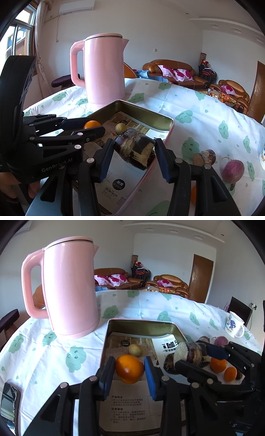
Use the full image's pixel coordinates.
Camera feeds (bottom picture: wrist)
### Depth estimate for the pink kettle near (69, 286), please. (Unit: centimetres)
16.0 cm

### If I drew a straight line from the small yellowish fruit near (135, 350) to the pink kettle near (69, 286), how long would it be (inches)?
7.1 in

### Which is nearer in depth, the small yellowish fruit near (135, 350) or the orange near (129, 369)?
the orange

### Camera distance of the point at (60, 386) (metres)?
0.060 m

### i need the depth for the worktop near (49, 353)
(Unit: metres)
0.170 m

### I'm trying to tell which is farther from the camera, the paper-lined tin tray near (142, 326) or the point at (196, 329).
the point at (196, 329)

